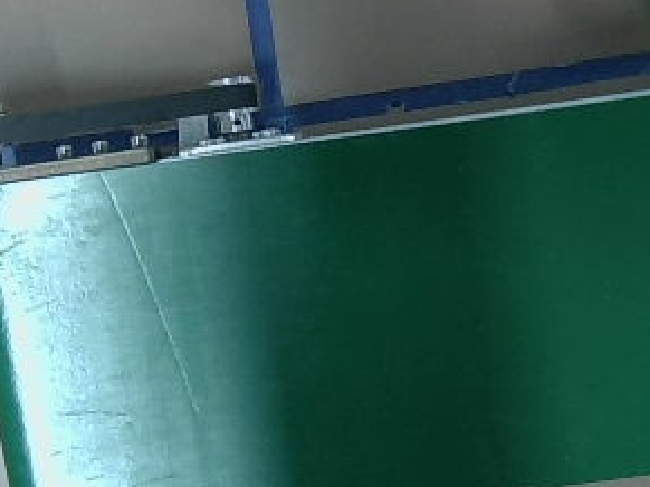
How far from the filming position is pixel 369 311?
0.400 m

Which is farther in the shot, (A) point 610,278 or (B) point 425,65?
(B) point 425,65

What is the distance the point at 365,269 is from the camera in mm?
397

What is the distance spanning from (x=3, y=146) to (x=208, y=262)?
8.9 cm

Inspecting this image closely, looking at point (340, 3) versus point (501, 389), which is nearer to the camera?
point (501, 389)

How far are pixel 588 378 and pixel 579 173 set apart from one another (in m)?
0.080

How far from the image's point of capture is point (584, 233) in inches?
15.83

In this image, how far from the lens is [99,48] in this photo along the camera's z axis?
1.469ft

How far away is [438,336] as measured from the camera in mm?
403

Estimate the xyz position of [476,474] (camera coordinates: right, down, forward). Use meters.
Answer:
(0.060, 0.091, 0.411)

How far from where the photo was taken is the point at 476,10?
45.9 centimetres

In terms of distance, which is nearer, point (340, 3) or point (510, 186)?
point (510, 186)

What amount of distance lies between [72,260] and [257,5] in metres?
0.142

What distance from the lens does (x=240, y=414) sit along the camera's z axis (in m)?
0.401

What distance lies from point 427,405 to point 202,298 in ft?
0.320

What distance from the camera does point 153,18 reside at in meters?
0.448

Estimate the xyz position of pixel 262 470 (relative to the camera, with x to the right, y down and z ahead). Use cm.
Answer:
(-2.5, 8.9, 40.4)

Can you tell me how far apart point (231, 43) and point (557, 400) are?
0.203 meters

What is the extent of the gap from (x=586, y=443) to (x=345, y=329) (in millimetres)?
106

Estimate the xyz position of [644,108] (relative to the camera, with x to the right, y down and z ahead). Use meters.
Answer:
(0.118, -0.050, 0.398)

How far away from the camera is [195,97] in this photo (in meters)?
0.408
